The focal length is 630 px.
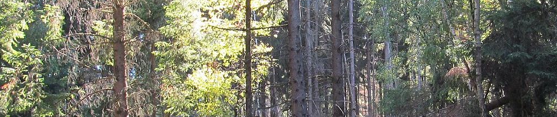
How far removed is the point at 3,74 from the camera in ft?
58.4

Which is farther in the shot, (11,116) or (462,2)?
(11,116)

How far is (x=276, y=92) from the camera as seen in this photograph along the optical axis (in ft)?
93.1

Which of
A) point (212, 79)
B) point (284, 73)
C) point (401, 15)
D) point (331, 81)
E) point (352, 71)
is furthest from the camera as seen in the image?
point (284, 73)

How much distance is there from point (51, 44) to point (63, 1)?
5.26 meters

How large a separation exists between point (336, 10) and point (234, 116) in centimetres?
474

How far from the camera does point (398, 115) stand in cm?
1125

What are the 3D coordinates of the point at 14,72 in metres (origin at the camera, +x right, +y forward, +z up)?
(-6.50, 16.37, -0.33)

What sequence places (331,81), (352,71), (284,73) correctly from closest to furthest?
(331,81) < (352,71) < (284,73)

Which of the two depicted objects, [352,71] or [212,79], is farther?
[352,71]

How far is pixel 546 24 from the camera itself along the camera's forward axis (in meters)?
8.83

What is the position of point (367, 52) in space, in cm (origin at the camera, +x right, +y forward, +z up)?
(367, 2558, 23)

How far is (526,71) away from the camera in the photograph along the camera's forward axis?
891 centimetres

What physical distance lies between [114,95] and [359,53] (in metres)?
18.5

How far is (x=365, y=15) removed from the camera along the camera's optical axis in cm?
1881

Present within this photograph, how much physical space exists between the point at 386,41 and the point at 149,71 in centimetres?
843

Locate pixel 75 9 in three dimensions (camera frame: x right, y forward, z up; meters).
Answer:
(-3.09, 10.00, 0.76)

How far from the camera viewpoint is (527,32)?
29.2ft

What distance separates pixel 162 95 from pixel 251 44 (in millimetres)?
2050

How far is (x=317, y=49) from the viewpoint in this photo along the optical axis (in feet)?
33.4

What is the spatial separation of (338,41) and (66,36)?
14.0 ft

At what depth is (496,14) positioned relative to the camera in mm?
8848

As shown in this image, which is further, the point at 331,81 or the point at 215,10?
the point at 215,10
